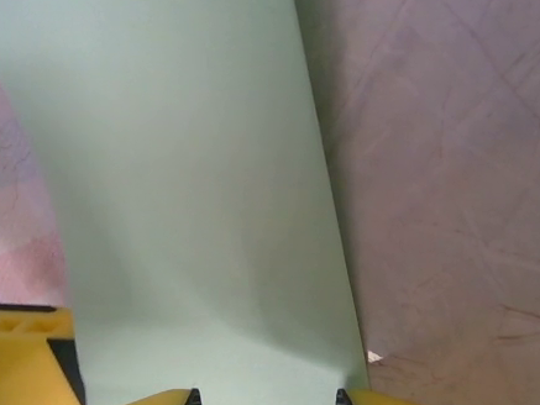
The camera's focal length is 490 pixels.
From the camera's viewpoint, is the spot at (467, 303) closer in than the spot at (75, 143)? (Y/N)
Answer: Y
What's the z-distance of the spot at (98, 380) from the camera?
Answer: 148 mm
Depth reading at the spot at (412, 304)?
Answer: 71 mm
